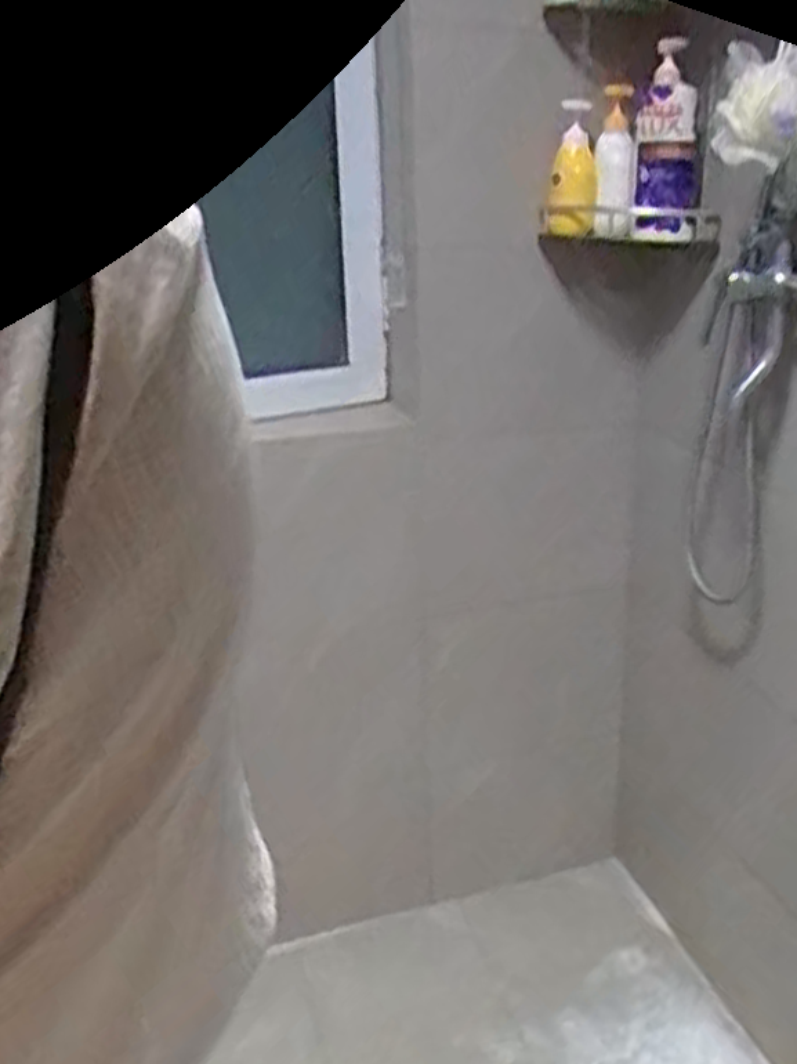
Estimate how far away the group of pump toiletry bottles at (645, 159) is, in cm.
160.2
